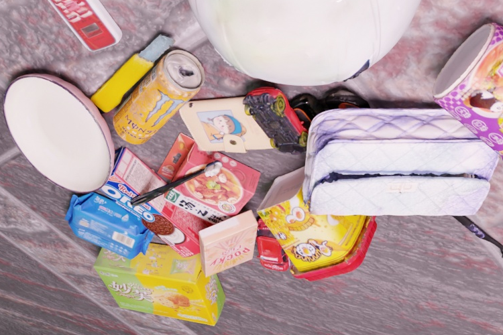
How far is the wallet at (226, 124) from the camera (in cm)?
78.8
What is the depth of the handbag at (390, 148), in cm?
68.2
